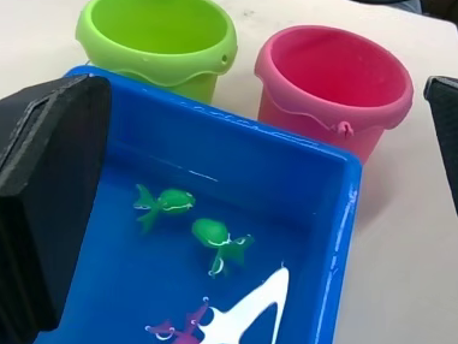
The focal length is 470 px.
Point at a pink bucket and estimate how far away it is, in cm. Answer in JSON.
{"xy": [335, 89], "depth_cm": 37.8}
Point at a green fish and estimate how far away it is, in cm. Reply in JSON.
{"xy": [173, 201], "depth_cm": 29.9}
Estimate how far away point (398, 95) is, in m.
0.328
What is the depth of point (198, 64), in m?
0.303
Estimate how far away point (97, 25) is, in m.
0.339
